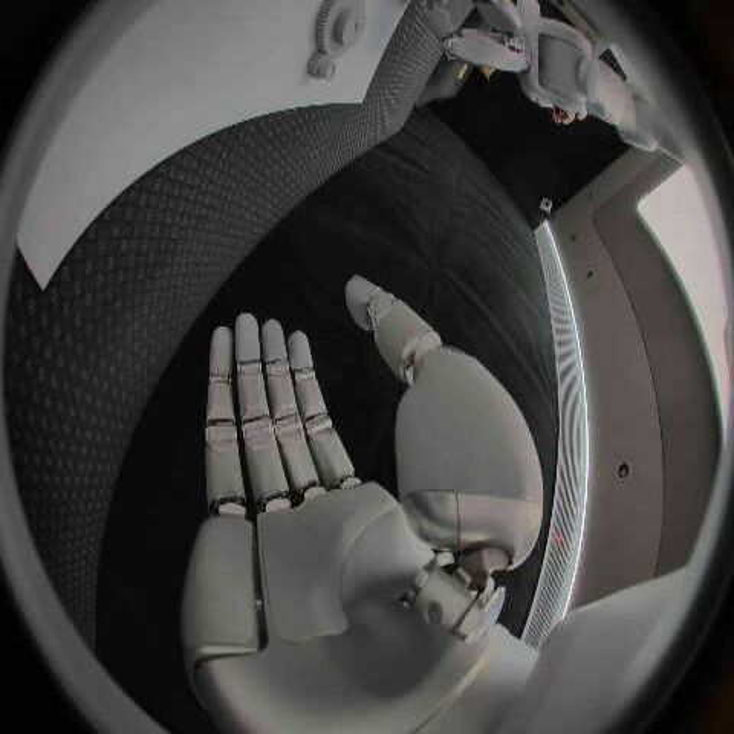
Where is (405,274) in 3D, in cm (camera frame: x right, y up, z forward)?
(17.3, 28.7, 76.6)

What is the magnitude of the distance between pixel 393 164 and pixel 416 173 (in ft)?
0.503

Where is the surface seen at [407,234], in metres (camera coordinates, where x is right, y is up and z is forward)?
(0.200, 0.459, 0.818)

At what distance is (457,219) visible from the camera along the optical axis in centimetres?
100.8

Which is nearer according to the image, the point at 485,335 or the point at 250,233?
the point at 250,233

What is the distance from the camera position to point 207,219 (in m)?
0.131

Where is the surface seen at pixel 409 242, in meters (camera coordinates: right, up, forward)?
(0.203, 0.425, 0.812)

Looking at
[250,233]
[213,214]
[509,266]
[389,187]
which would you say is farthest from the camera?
[509,266]

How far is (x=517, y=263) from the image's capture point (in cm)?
120.3

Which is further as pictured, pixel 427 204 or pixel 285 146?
pixel 427 204

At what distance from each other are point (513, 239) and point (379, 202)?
125.6cm

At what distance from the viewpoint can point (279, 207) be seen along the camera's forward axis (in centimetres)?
22.4

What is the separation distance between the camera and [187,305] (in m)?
0.154

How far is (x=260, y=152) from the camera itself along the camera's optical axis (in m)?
0.140

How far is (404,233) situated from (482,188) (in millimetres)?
1168

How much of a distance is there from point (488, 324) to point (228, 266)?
1053 mm

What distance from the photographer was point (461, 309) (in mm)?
844

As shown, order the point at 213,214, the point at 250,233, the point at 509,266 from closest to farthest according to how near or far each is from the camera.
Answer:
the point at 213,214
the point at 250,233
the point at 509,266

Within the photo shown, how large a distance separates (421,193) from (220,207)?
1106mm

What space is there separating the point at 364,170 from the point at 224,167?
94.4 cm

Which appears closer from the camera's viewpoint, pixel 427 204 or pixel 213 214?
pixel 213 214

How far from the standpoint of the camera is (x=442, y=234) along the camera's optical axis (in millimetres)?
914

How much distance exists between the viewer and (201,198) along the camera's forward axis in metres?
0.112
